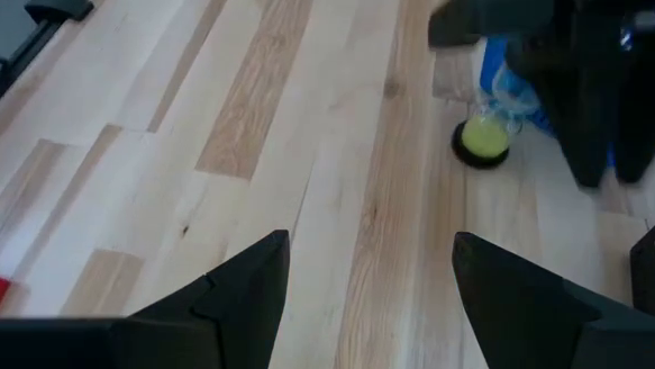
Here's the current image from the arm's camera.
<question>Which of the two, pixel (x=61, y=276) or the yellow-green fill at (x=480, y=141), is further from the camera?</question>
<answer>yellow-green fill at (x=480, y=141)</answer>
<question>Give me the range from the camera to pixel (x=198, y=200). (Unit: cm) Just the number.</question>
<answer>27.3</answer>
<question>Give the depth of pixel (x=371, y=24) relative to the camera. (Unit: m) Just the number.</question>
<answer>0.369</answer>
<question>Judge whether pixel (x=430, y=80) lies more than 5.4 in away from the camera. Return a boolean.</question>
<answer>True</answer>
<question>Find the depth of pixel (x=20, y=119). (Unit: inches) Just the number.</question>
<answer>12.1</answer>
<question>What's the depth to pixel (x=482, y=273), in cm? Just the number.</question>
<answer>8.7</answer>
